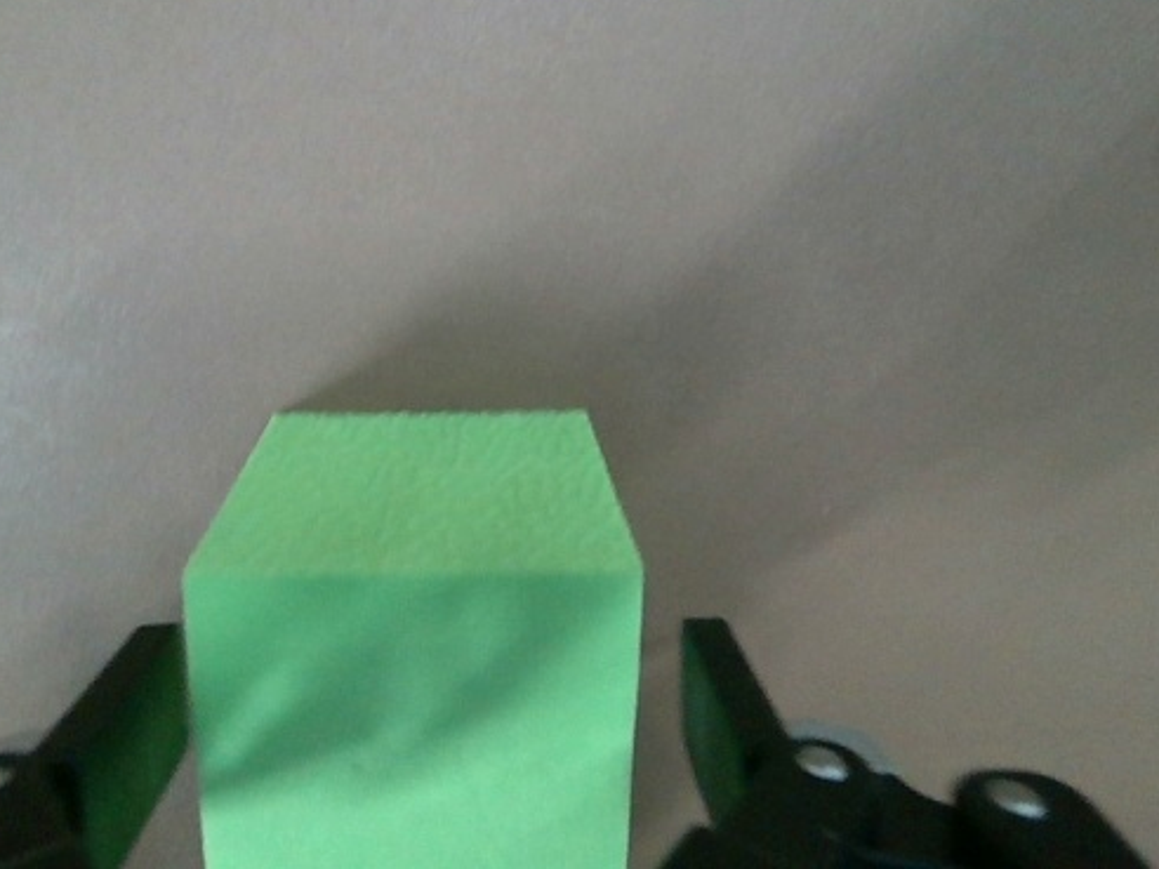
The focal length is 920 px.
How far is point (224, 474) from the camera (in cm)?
17.5
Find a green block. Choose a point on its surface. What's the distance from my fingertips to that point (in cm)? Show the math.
Where the fingertips would meet: at (435, 639), depth ≈ 16.4 cm
Green block: at (413, 585), depth ≈ 11.7 cm
Forward = object depth - fingertip depth = 11.7 - 16.4 = -4.7 cm
Right of the fingertips ≈ 0.0 cm
Down from the fingertips ≈ -2.4 cm
Straight-line distance = √(forward² + right² + down²) = √((-4.7)² + 0.0² + (-2.4)²) = 5.3 cm
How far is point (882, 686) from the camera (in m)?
0.189
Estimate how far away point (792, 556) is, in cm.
18.1
